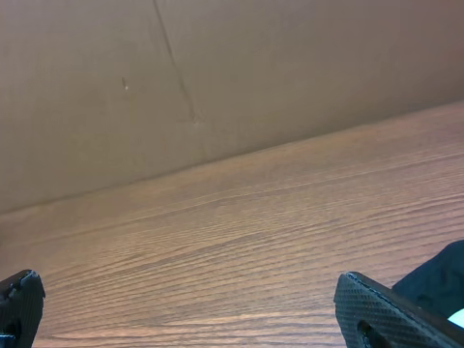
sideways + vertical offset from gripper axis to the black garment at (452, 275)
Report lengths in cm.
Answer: In the gripper's own frame, pointing the fingers straight at the black garment at (452, 275) calls for a shift of 21.4 centimetres to the right and 11.0 centimetres down.
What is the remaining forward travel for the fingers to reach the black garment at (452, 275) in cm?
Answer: Depth-wise, along the approach, the black garment at (452, 275) lies in front of the fingers by 12.4 centimetres.
